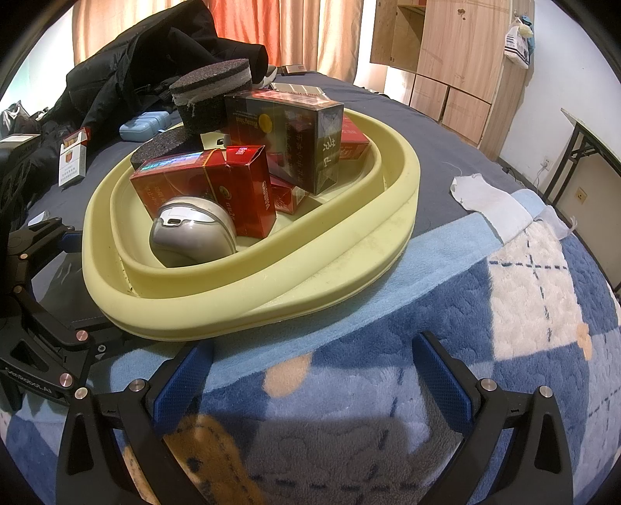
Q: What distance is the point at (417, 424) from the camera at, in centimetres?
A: Maybe 9 cm.
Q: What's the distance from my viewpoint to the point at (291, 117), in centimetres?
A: It's 11 cm away.
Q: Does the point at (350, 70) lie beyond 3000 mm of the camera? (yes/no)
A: No
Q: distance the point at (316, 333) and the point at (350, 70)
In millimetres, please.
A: About 2196 mm, straight-line.
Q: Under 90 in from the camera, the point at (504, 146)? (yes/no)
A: Yes
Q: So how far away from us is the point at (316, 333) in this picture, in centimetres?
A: About 12 cm from the camera.
